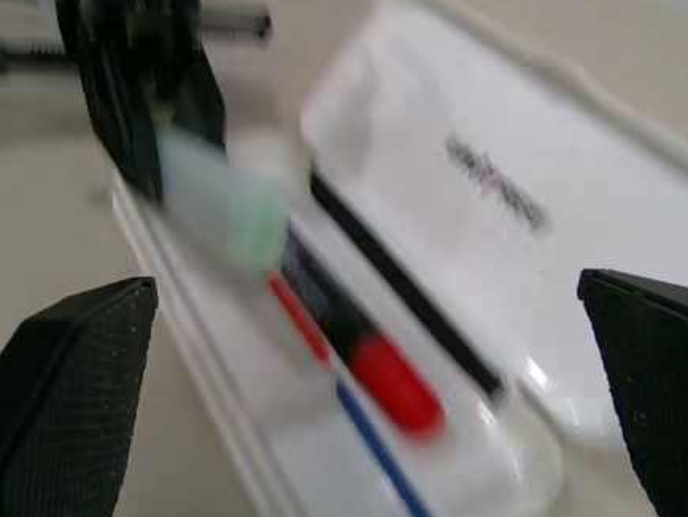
**Camera distance of the surface at column 197, row 64 in inches? Tell me briefly.**
9.9 inches.

**the surface at column 110, row 443 vs the surface at column 425, row 198, which is further away
Tell me briefly.**
The farther one is the surface at column 425, row 198.

**So how far away from us is the surface at column 342, row 188 in this picture in inches? Tell me briefly.**
Around 10.6 inches.

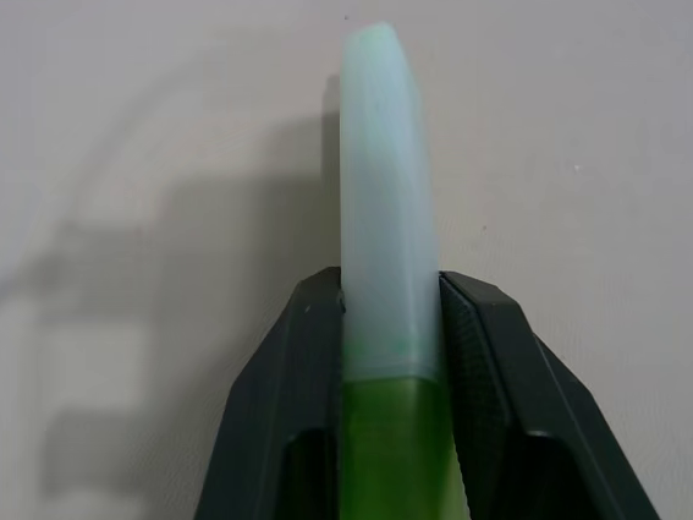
**Camera distance of the surface at column 47, row 365 in inches? Tell me briefly.**
4.3 inches.

**the surface at column 582, row 203 vs the surface at column 494, row 362, which is further away
Tell me briefly.**
The farther one is the surface at column 582, row 203.

**So how far away from us is the surface at column 460, row 389 in this picture in inches? Tell me briefly.**
Around 2.9 inches.

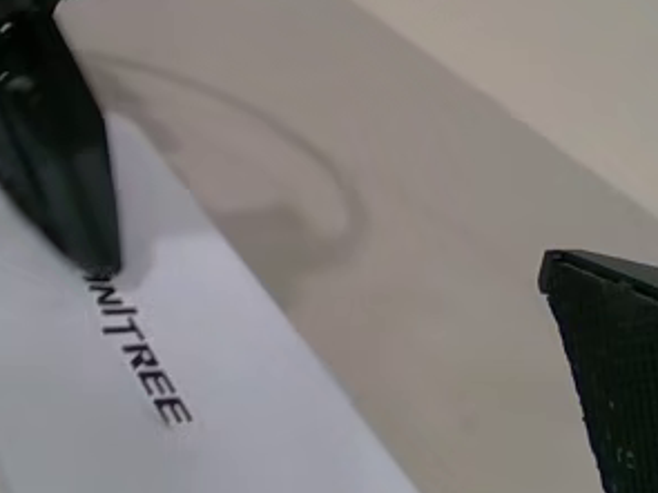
**Camera distance of the surface at column 264, row 445 in inches? Tell me briefly.**
8.2 inches.

**the surface at column 391, row 181 vs the surface at column 273, row 411, which is further away
Tell me briefly.**
The farther one is the surface at column 391, row 181.

**So how far away from us is the surface at column 27, row 143 in this picture in inches? Tell me briefly.**
Around 8.2 inches.

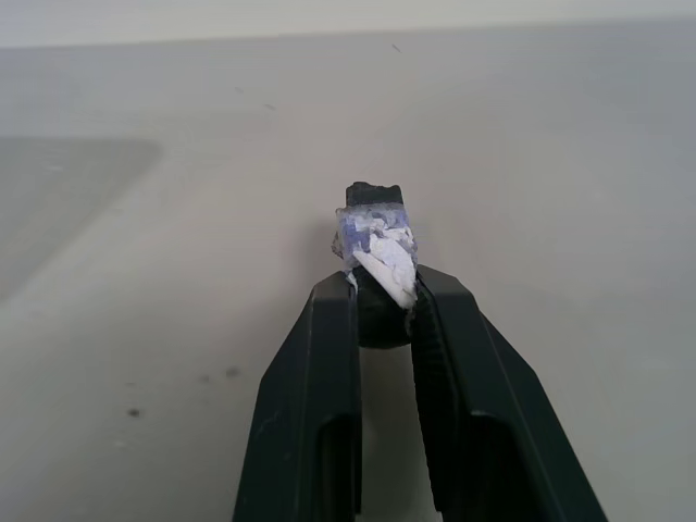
**Camera distance of the surface at column 418, row 358 in inches? Tell me briefly.**
3.1 inches.

**the surface at column 283, row 281 vs the surface at column 143, row 390, which is further away
Tell me briefly.**
The farther one is the surface at column 283, row 281.

**So how far away from us is the surface at column 383, row 215 in this picture in inches? Tell me briefly.**
Around 4.0 inches.

